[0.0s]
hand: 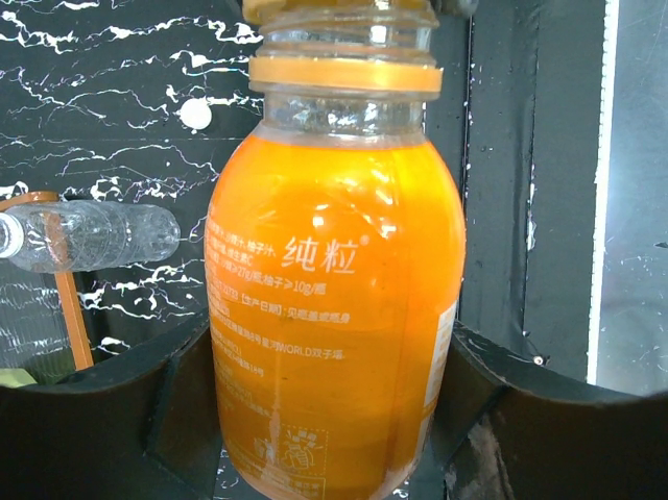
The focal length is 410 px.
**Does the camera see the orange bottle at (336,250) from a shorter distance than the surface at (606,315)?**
yes

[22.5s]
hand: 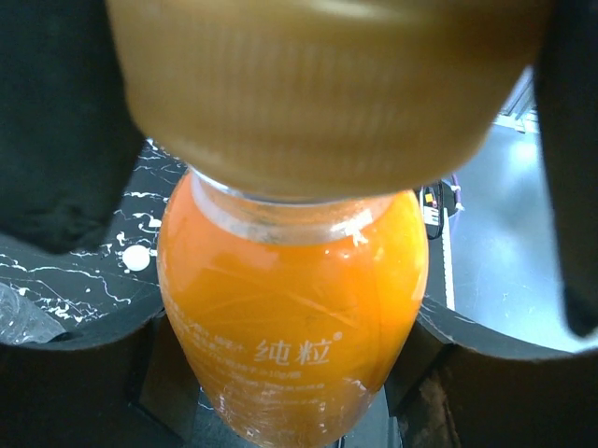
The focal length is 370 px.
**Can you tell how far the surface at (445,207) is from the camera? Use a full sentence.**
The surface at (445,207) is at a depth of 23.5 inches.

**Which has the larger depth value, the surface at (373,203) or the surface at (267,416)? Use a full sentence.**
Between the surface at (373,203) and the surface at (267,416), the more distant from the lens is the surface at (267,416).

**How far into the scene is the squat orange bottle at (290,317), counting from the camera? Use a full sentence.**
The squat orange bottle at (290,317) is at a depth of 2.7 inches.

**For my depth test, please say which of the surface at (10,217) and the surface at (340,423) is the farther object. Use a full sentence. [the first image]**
Checking the surface at (10,217) against the surface at (340,423), the farther from the camera turns out to be the surface at (10,217).

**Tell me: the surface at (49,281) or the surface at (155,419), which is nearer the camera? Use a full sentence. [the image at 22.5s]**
Weighing the surface at (49,281) against the surface at (155,419) for camera distance, the nearer is the surface at (155,419).

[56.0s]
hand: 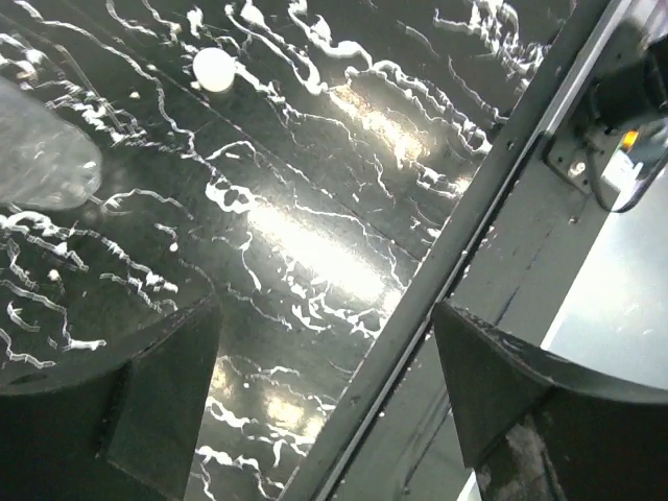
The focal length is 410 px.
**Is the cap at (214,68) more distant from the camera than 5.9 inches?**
yes

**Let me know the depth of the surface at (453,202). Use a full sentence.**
The z-distance from the camera to the surface at (453,202) is 15.9 inches.

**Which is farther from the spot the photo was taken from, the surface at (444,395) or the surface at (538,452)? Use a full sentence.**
Comparing the surface at (444,395) with the surface at (538,452), the object at greater depth is the surface at (444,395).

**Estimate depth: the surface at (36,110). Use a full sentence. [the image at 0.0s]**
The camera is separated from the surface at (36,110) by 19.9 inches.

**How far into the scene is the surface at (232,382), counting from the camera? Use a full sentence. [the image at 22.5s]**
The range from the camera to the surface at (232,382) is 3.2 inches.

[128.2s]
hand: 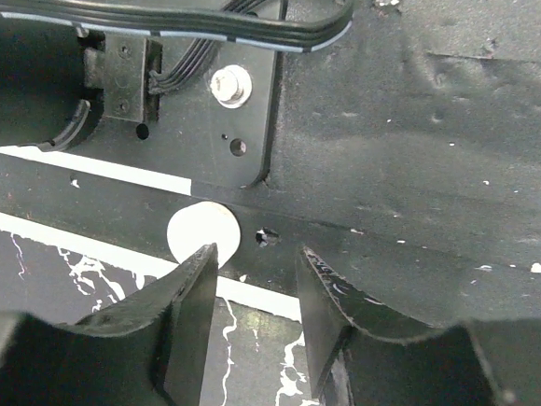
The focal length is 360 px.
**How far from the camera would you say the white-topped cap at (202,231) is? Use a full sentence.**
The depth at the white-topped cap at (202,231) is 6.6 inches.

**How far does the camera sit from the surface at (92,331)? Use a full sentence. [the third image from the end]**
Measured from the camera, the surface at (92,331) is 3.0 inches away.

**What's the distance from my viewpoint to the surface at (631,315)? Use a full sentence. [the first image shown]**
The distance from the camera to the surface at (631,315) is 14.9 inches.

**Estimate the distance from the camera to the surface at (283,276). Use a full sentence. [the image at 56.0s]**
From the lens, the surface at (283,276) is about 14.2 inches away.

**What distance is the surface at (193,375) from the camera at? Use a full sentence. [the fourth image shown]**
The estimated depth of the surface at (193,375) from the camera is 3.7 inches.

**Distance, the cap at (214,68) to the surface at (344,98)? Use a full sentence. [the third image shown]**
From the cap at (214,68) to the surface at (344,98) it is 4.5 inches.

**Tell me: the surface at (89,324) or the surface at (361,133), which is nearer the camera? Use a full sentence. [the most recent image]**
Checking the surface at (89,324) against the surface at (361,133), the one with less depth is the surface at (89,324).

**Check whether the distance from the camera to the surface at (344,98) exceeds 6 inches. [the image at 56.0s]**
yes

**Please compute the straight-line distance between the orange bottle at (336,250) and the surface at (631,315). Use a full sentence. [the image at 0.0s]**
The distance separating the orange bottle at (336,250) and the surface at (631,315) is roughly 16.4 inches.

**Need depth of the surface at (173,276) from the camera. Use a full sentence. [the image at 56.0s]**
The estimated depth of the surface at (173,276) from the camera is 13.2 inches.

